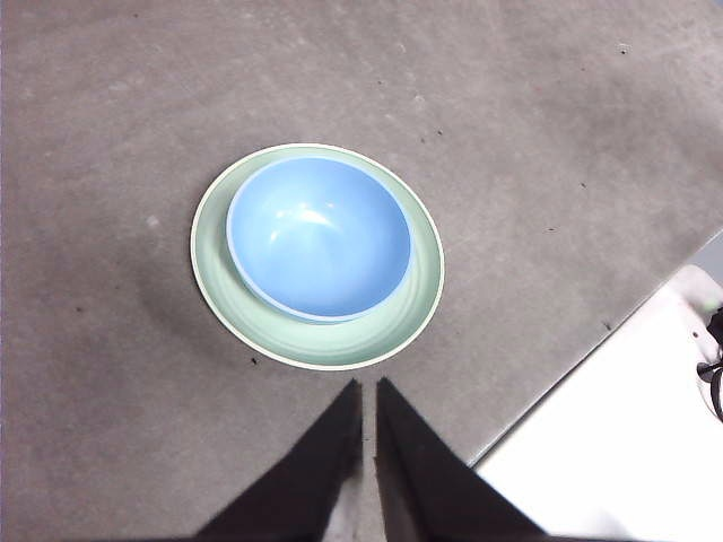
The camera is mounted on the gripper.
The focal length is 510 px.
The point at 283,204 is 1.6 centimetres above the tabletop.
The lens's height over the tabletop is 37.4 centimetres.
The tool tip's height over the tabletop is 25.6 centimetres.
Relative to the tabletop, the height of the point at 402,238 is 3.8 centimetres.
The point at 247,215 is 3.1 centimetres above the tabletop.
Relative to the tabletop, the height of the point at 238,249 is 3.2 centimetres.
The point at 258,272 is 1.6 centimetres above the tabletop.
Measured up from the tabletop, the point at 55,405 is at 0.0 centimetres.
